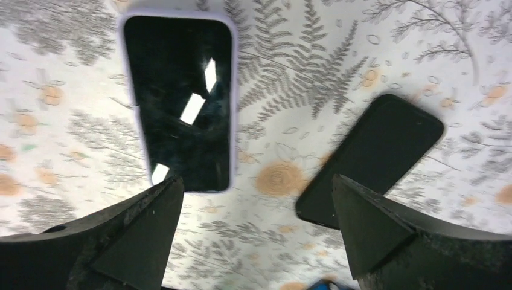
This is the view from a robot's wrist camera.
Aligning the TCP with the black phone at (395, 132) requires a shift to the right.
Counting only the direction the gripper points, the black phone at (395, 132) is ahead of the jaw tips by 0.07 m.
